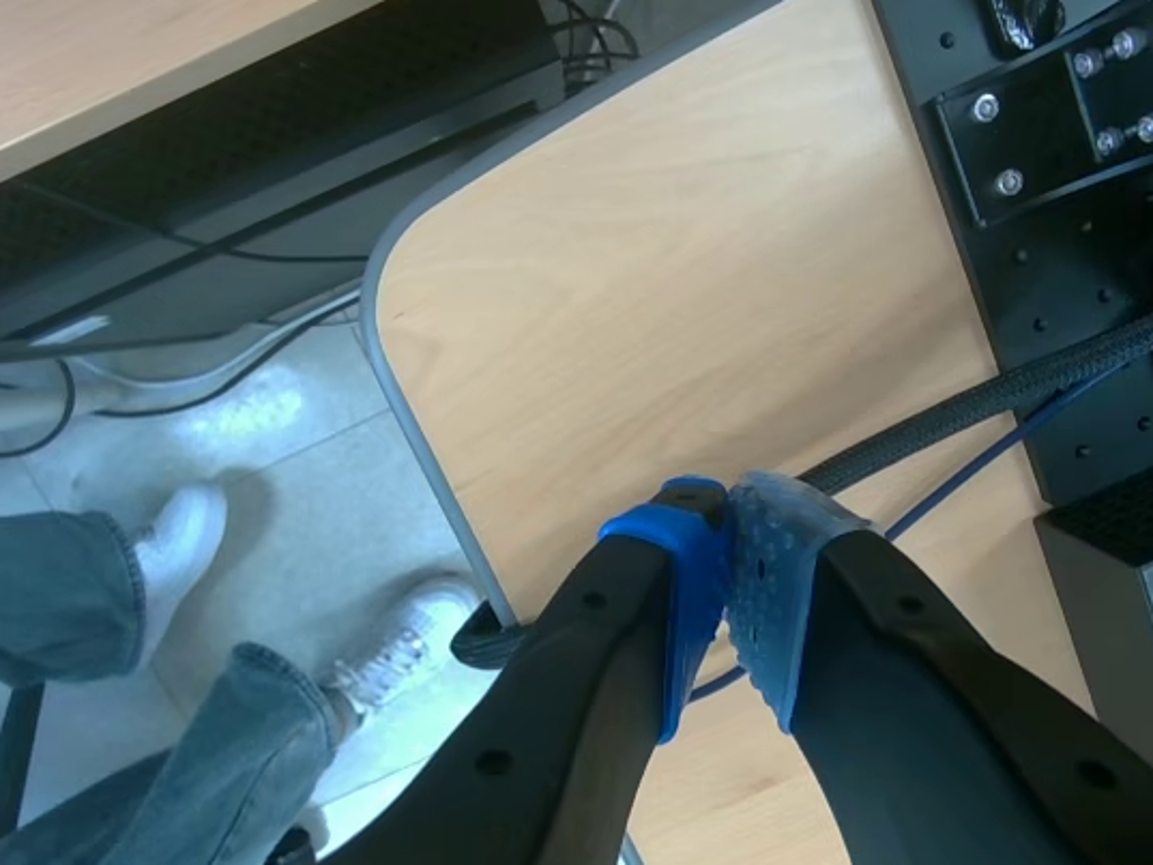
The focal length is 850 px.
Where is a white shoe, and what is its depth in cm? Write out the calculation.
Location: (174, 550)
Edges: (134, 548), (192, 584)
Size in pixels = √((192 - 134)² + (584 - 548)²) = 68 px
Actual size ≈ 7.3 cm
Depth = focal length · actual size / size in pixels = 850 · 7.3 / 68 = 91.2 cm
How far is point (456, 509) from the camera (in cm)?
36.0
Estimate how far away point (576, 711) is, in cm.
7.5
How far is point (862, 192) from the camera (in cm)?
34.6
